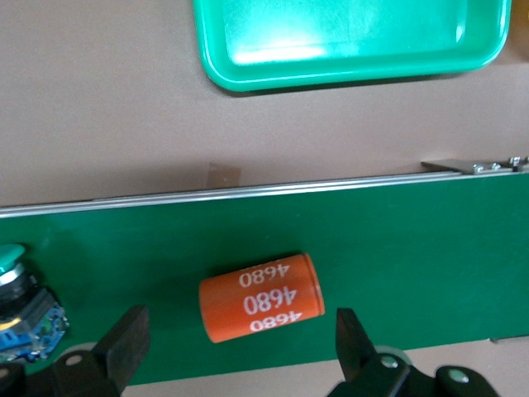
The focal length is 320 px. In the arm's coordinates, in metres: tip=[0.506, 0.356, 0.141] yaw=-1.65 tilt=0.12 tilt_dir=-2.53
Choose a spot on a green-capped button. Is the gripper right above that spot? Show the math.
Green-capped button: pixel (10, 251)
Going straight down, the gripper lands at: (242, 258)
Offset right in the image ≈ -0.157 m
Offset up in the image ≈ 0.015 m
Image right, in the arm's axes = (cos(yaw), sin(yaw)) = (cos(-1.65), sin(-1.65)) = (-0.079, -0.997)
Image up, in the arm's axes = (-sin(yaw), cos(yaw)) = (0.997, -0.079)
Move = offset right * image right + offset up * image up = -0.157 * (-0.079, -0.997) + 0.015 * (0.997, -0.079) = (0.027, 0.155) m
New position = tip + move = (0.506, 0.356) + (0.027, 0.155) = (0.533, 0.511) m
Distance to move = sqrt(0.027^2 + 0.155^2) = 0.157 m
Lined up (within 0.02 m)? 0.157 >= 0.02, so no
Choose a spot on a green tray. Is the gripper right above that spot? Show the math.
Green tray: pixel (274, 43)
Going straight down, the gripper lands at: (242, 258)
Offset right in the image ≈ 0.033 m
Offset up in the image ≈ 0.165 m
Image right, in the arm's axes = (cos(yaw), sin(yaw)) = (cos(-1.65), sin(-1.65)) = (-0.079, -0.997)
Image up, in the arm's axes = (-sin(yaw), cos(yaw)) = (0.997, -0.079)
Move = offset right * image right + offset up * image up = 0.033 * (-0.079, -0.997) + 0.165 * (0.997, -0.079) = (0.162, -0.046) m
New position = tip + move = (0.506, 0.356) + (0.162, -0.046) = (0.668, 0.310) m
Distance to move = sqrt(0.162^2 + (-0.046)^2) = 0.168 m
Lined up (within 0.02 m)? 0.168 >= 0.02, so no
